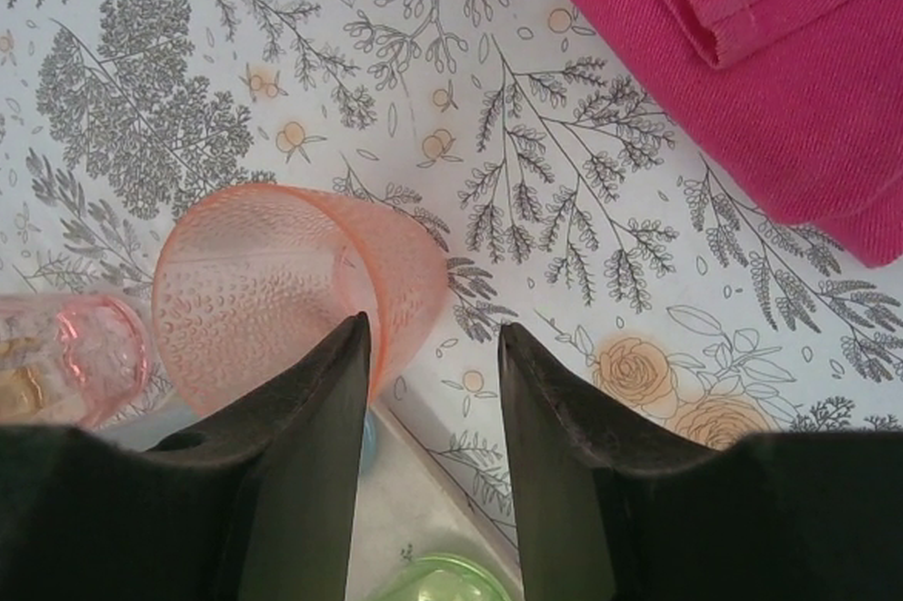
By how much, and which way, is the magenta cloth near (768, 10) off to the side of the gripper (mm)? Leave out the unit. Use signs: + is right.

+101

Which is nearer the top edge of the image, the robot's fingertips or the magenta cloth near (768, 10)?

the magenta cloth near (768, 10)

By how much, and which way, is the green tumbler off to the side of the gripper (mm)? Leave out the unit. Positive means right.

+3

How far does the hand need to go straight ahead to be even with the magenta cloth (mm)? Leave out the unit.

94

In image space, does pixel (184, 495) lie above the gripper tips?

no

